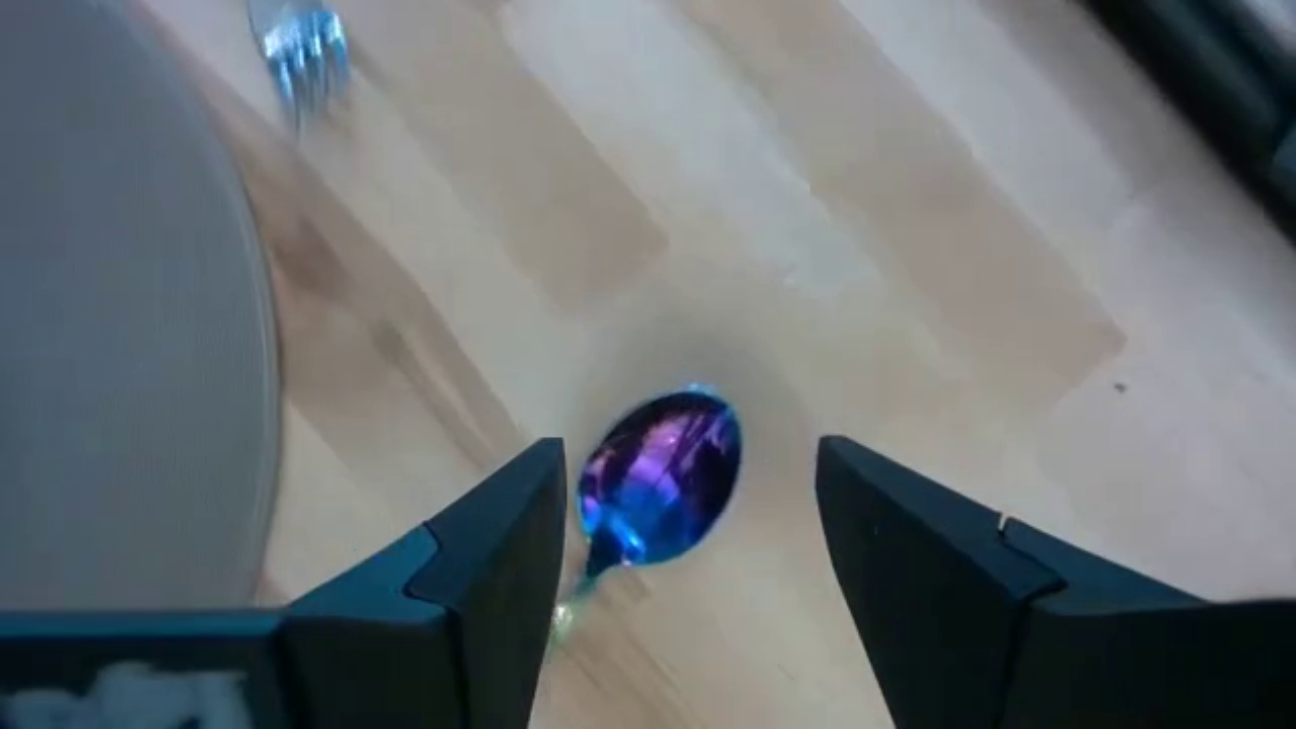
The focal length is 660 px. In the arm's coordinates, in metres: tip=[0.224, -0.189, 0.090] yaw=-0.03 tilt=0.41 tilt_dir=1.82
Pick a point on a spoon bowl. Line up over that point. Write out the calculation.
Spoon bowl: pixel (659, 476)
Going straight down, the gripper lands at: (713, 434)
Gap right in the picture ~ -0.015 m
Gap up in the picture ~ -0.011 m
Picture right, in the arm's axes = (cos(yaw), sin(yaw)) = (cos(-0.03), sin(-0.03)) = (1.000, -0.030)
Picture up, in the arm's axes = (-sin(yaw), cos(yaw)) = (0.030, 1.000)
Move = gap right * picture right + gap up * picture up = -0.015 * (1.000, -0.030) + (-0.011) * (0.030, 1.000) = (-0.015, -0.011) m
Target = tip + move = (0.224, -0.189) + (-0.015, -0.011) = (0.209, -0.200) m
Distance to move = sqrt((-0.015)**2 + (-0.011)**2) = 0.019 m
Lined up already (within 0.02 m)? 0.019 < 0.02, so yes
